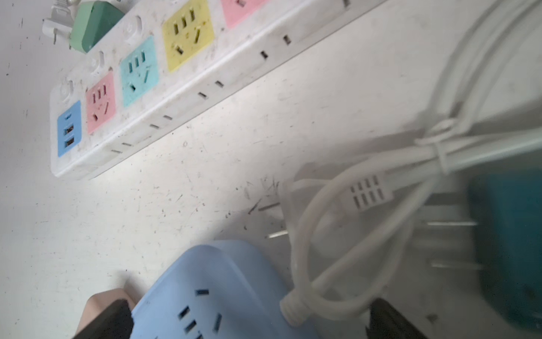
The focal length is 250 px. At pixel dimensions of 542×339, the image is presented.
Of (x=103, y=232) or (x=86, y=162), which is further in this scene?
(x=103, y=232)

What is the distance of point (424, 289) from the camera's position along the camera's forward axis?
0.334ft

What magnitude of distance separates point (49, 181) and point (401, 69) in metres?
0.323

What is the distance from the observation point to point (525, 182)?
7.6 cm

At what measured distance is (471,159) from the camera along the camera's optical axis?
3.81 inches

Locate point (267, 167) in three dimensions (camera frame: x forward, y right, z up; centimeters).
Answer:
(14.0, -0.3, 0.1)

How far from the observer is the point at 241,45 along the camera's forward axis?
0.123 m

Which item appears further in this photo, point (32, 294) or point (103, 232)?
point (32, 294)

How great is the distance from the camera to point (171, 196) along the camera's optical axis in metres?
0.169

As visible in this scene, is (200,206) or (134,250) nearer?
(200,206)

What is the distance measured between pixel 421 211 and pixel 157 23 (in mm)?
170

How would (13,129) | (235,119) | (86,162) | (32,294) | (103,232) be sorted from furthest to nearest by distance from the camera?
(13,129)
(32,294)
(103,232)
(86,162)
(235,119)

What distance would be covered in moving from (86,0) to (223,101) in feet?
0.781

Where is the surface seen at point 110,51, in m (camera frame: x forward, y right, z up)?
(0.170, -0.115, 0.079)

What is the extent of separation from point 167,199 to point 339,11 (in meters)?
0.145

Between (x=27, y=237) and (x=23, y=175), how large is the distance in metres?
0.074

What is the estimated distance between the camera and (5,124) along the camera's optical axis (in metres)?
0.323

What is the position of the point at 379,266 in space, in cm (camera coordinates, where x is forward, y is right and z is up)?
(10.9, 4.5, -3.7)

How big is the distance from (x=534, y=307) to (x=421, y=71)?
0.084m

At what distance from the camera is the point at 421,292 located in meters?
0.102

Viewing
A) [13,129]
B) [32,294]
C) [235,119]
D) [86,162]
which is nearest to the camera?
[235,119]

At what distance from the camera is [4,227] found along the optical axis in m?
0.284

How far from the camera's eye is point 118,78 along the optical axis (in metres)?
0.162
